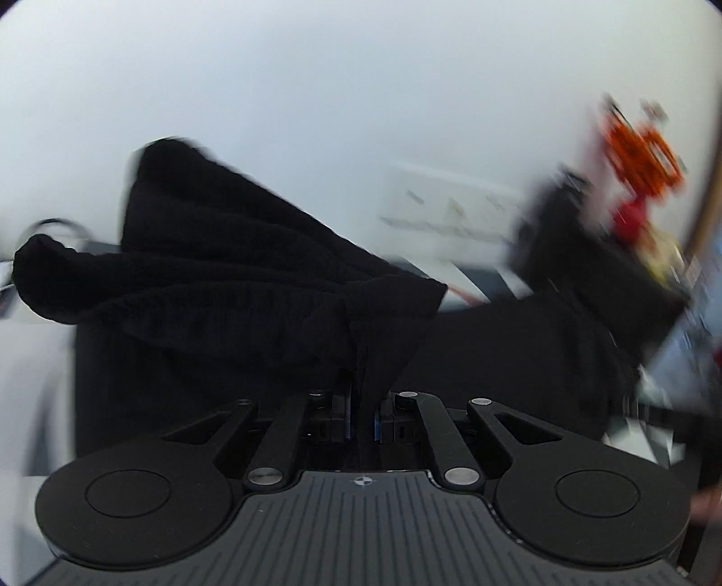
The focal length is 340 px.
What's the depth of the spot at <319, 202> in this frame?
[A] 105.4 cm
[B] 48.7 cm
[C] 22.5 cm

[B]

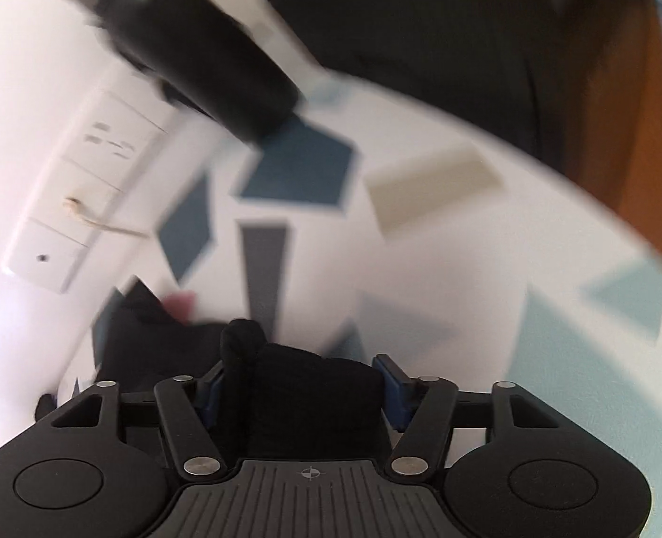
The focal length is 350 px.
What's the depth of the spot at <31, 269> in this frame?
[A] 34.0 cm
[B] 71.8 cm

[A]

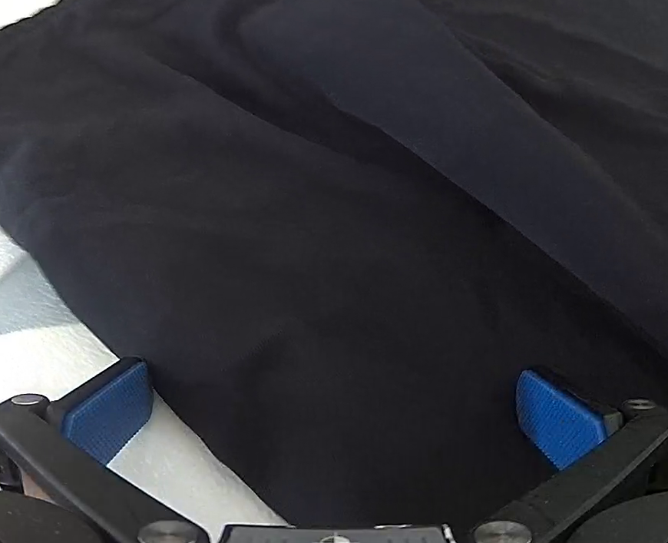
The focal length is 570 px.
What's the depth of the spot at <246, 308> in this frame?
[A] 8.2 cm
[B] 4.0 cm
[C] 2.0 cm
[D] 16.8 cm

[D]

